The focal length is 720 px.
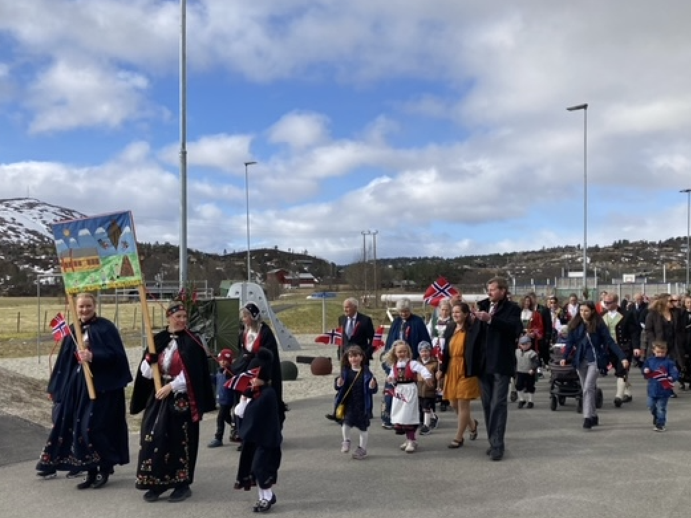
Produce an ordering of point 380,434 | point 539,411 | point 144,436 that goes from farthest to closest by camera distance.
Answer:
point 539,411 > point 380,434 > point 144,436

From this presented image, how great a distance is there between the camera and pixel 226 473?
25.2 feet

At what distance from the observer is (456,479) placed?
731 cm

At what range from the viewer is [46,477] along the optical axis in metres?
7.59

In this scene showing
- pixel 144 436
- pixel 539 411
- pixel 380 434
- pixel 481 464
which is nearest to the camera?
pixel 144 436

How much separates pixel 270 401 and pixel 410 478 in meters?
1.83

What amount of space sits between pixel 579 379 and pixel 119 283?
731 centimetres

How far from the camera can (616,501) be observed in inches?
251

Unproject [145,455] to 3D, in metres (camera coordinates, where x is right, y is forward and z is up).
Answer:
(-1.82, 6.57, -1.80)

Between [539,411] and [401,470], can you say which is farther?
[539,411]

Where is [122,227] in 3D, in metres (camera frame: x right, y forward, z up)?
(-2.26, 7.31, 0.32)

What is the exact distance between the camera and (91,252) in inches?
288

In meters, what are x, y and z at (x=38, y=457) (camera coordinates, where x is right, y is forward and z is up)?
(-3.68, 8.66, -2.39)

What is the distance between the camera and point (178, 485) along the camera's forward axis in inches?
261

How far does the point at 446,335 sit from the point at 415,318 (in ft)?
1.80

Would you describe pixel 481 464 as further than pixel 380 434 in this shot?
No

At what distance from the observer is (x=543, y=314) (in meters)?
15.7

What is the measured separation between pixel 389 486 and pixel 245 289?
18820 mm

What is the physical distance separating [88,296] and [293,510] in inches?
124

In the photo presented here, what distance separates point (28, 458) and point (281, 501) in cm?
381

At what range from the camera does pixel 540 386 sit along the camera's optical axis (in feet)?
50.0

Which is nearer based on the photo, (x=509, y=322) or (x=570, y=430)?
(x=509, y=322)

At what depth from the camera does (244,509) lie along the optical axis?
6323mm
